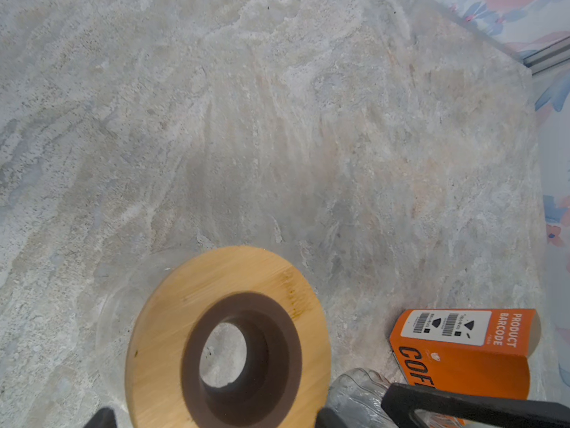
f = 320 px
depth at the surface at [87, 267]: 201mm.
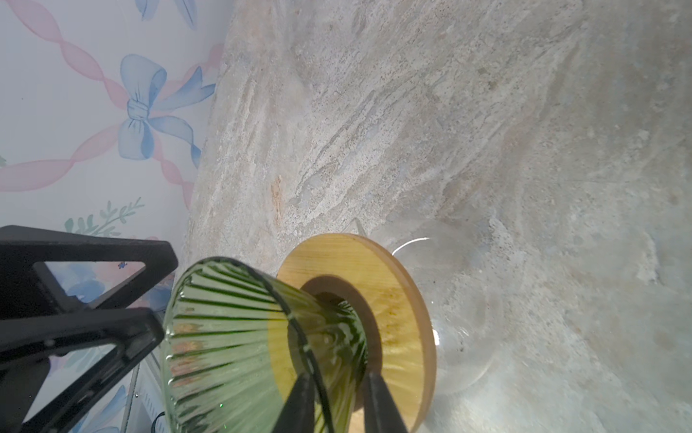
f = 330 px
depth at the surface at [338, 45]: 331mm.
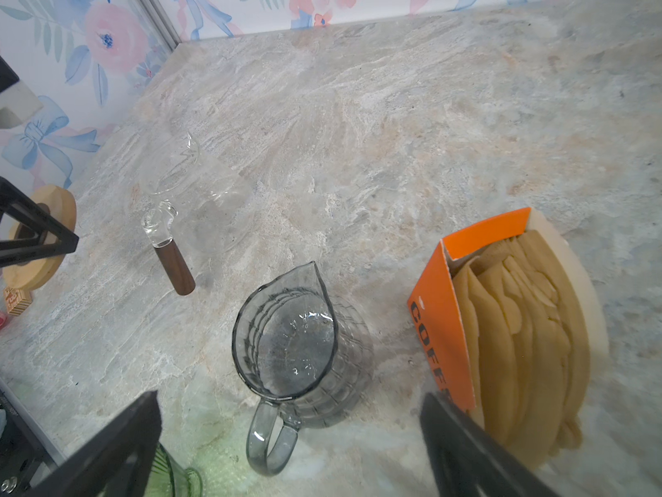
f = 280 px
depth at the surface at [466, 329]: 164mm.
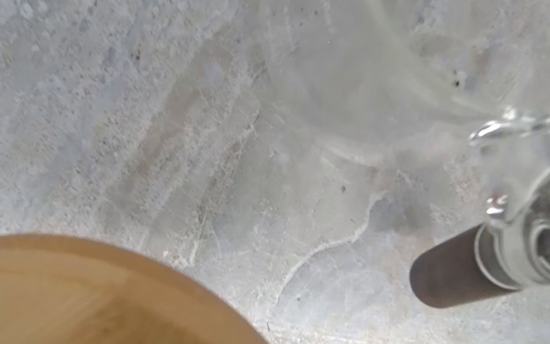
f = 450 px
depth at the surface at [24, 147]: 205mm.
